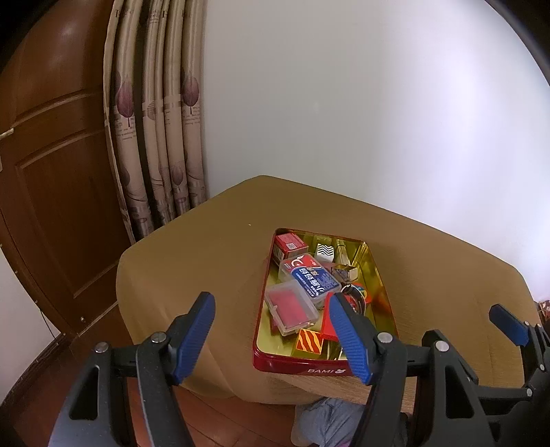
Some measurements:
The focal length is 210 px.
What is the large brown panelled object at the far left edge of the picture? A door
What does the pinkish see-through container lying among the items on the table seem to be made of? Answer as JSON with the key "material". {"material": "plastic"}
What's the depth of the brown table at pixel x=206, y=248 in this frame (cm)? 40.2 centimetres
Which one is closer up, point x=120, y=97 or the zigzag cube at pixel x=325, y=253? The zigzag cube at pixel x=325, y=253
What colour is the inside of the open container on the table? Gold
Compare the red tin at pixel x=303, y=370 with the small red box at pixel x=290, y=242: which one is closer to the camera? The red tin
